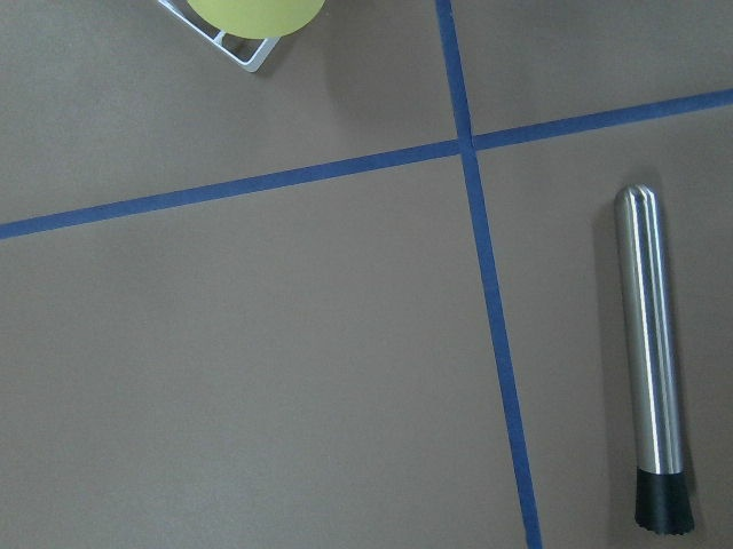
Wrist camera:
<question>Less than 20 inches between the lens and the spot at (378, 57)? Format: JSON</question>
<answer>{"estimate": true}</answer>
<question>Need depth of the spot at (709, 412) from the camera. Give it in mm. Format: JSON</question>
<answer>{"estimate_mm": 338}</answer>
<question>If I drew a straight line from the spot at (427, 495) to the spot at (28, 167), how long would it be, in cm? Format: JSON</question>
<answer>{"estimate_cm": 34.7}</answer>
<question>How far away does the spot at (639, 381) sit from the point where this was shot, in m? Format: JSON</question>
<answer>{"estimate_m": 0.326}</answer>
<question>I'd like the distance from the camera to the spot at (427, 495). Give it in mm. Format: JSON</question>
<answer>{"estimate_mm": 350}</answer>
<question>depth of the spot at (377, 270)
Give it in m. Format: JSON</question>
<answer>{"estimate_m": 0.347}</answer>
